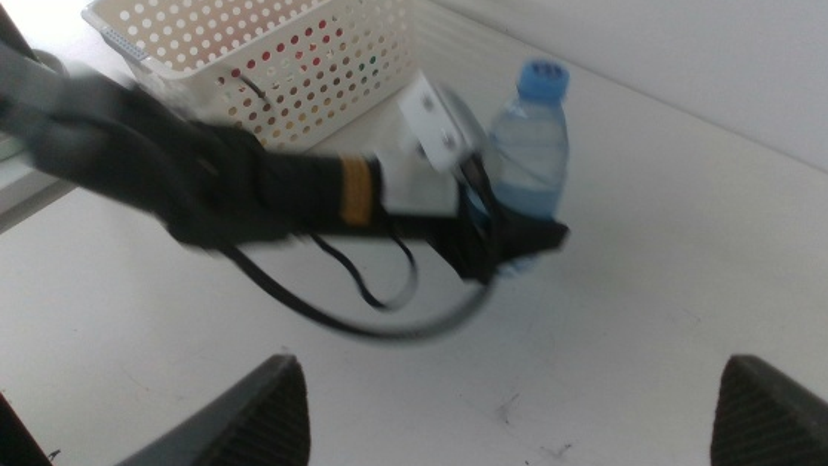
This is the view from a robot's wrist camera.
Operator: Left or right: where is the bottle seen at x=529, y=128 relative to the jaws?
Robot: Looks like right.
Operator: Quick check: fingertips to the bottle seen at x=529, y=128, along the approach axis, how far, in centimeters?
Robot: Roughly 31.7cm.
